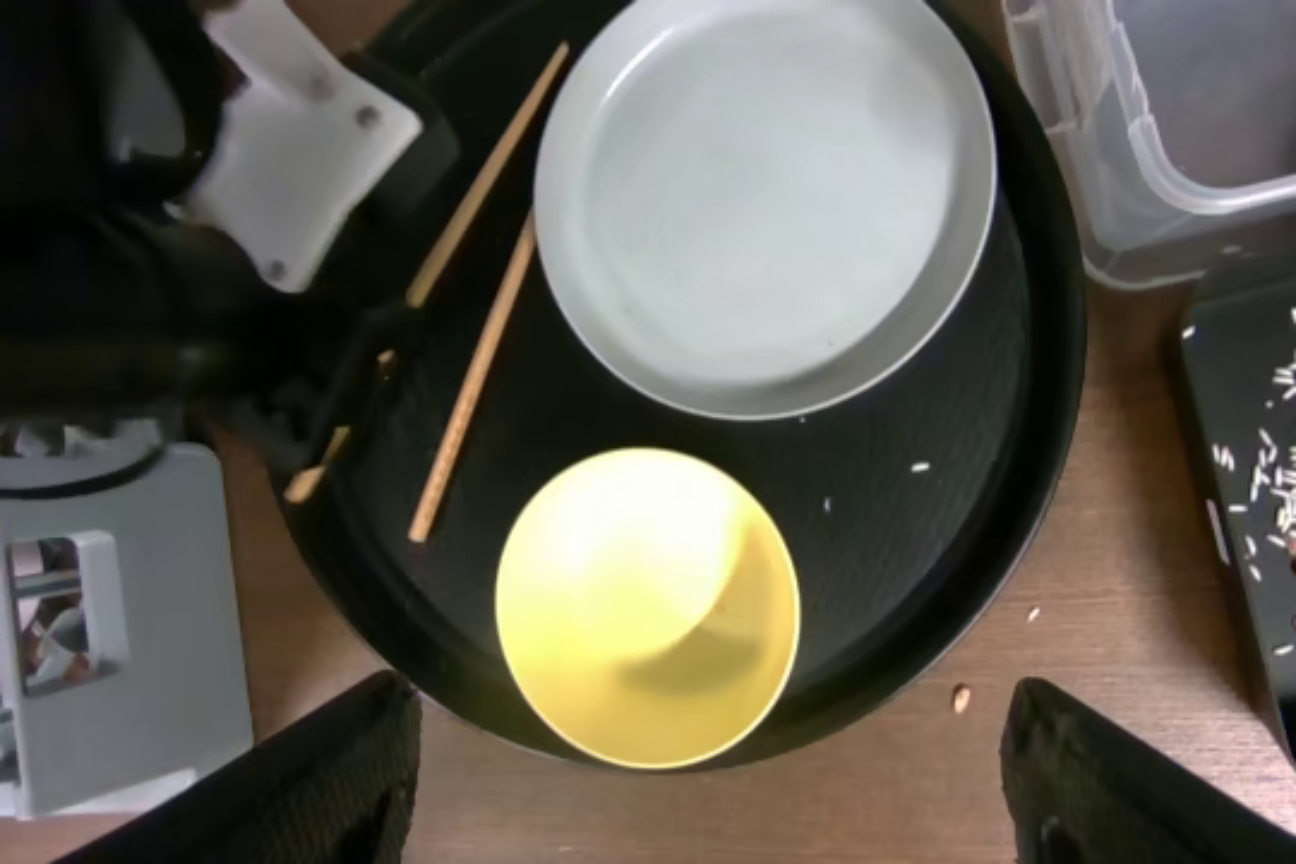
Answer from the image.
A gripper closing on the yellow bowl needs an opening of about twelve centimetres.
